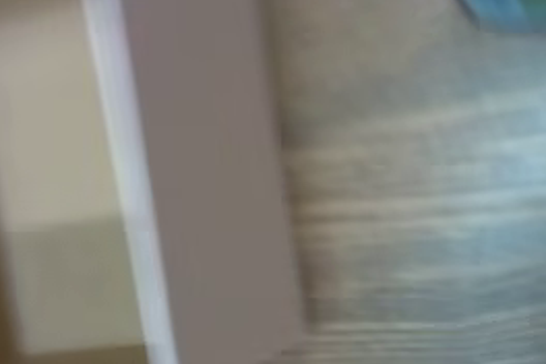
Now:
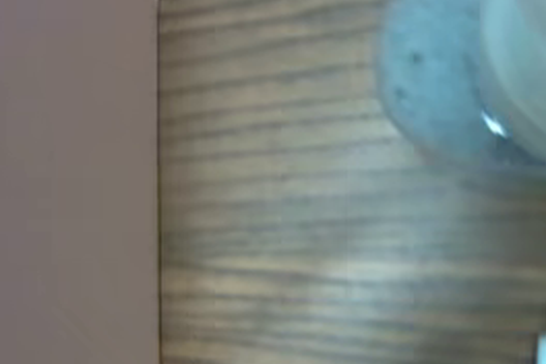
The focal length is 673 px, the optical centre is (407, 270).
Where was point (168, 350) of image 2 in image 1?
[299, 213]
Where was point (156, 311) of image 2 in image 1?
[285, 182]
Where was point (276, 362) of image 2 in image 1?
[379, 207]
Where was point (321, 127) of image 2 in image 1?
[385, 15]
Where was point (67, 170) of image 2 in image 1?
[207, 62]
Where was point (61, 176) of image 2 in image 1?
[203, 65]
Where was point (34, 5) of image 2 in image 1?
out of view
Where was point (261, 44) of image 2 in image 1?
out of view
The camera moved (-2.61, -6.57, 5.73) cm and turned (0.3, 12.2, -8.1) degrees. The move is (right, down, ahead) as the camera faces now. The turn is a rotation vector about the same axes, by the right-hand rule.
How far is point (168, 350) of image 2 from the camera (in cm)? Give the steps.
Match in image 1: (299, 213)
Lens distortion: small
Corrected for the turn = (299, 213) rotated by (-0.3, -12.2, 8.1) degrees = (155, 187)
Disparity in y = 187 − 350 = -163 px
Pixels from centre = 187 − 270 = -83 px
Depth = (focal length × move down − pixels from centre × move ahead) / disparity = (673 × (-6.57) − (-83) × 5.73) / (-163) = (-4421.61 − (-475.59)) / (-163) = -3946.02 / (-163) = 24.2 cm
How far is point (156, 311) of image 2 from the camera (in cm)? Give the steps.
Match in image 1: (285, 182)
Lens distortion: small
Corrected for the turn = (285, 182) rotated by (-0.3, -12.2, 8.1) degrees = (144, 152)
Disparity in y = 152 − 311 = -159 px
Pixels from centre = 152 − 270 = -118 px
Depth = (focal length × move down − pixels from centre × move ahead) / disparity = (673 × (-6.57) − (-118) × 5.73) / (-159) = (-4421.61 − (-676.14)) / (-159) = -3745.47 / (-159) = 23.6 cm
